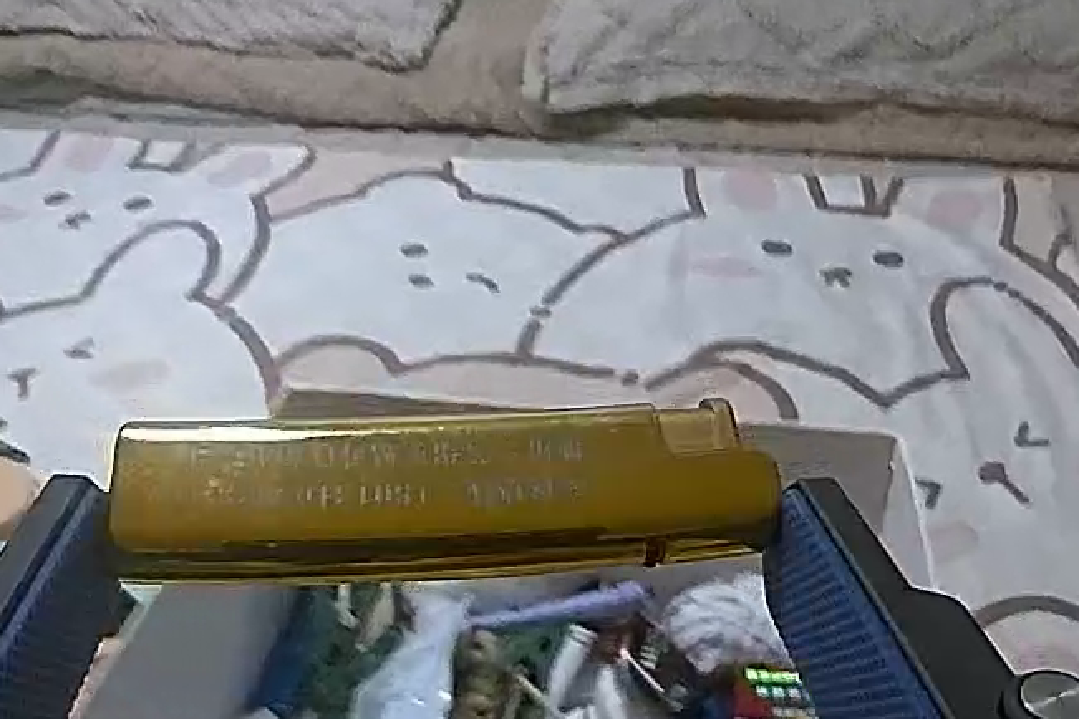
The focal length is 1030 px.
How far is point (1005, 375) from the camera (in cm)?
57.9
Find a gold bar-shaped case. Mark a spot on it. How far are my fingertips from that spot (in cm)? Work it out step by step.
Where the fingertips would meet: pixel (456, 504), depth: about 12.9 cm
Gold bar-shaped case: pixel (617, 484), depth: about 11.4 cm
Ahead = object depth - fingertip depth = 11.4 - 12.9 = -1.5 cm
Right of the fingertips: about 1.8 cm
Down from the fingertips: about -0.6 cm
Distance = sqrt(ahead^2 + right^2 + down^2) = sqrt((-1.5)^2 + 1.8^2 + (-0.6)^2) = 2.4 cm
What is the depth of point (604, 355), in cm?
64.3
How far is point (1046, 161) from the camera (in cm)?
82.4
